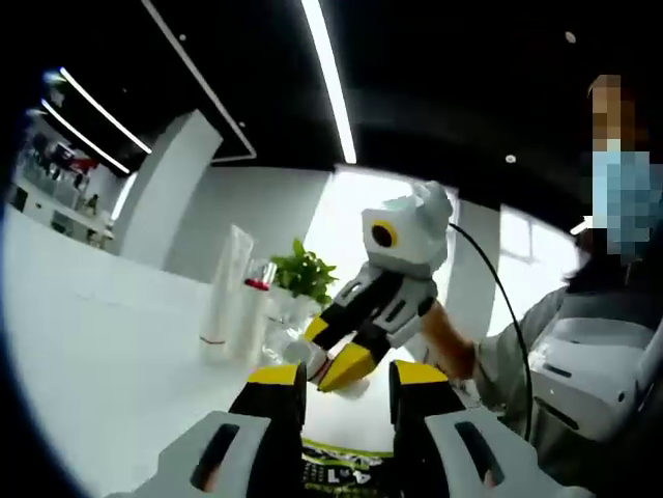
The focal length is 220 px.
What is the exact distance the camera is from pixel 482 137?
1.814m

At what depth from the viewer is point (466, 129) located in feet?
5.946

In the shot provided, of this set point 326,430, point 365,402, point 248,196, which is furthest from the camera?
point 248,196

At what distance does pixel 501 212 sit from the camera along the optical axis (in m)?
2.370

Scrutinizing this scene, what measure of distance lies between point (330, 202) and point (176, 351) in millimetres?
2673

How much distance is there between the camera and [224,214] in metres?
2.877

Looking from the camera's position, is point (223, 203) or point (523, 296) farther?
point (223, 203)

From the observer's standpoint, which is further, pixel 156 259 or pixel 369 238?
pixel 156 259

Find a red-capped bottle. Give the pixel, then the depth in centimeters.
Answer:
(255, 306), 32.2 centimeters

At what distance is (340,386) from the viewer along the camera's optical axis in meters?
0.161

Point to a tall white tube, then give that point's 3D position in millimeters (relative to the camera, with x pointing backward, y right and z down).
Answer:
(225,296), at (-252, -150, 44)

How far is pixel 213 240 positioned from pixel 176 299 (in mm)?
2739

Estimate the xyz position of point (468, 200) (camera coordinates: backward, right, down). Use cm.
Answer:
(-249.3, 166.9, -80.3)

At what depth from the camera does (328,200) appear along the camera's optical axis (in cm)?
275.3

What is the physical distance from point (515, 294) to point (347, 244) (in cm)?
222.1

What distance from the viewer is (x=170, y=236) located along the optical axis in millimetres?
2148

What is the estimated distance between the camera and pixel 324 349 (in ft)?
0.638

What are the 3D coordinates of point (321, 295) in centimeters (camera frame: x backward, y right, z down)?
(-104.6, -10.0, 16.1)

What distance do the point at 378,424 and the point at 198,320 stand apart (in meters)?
0.411
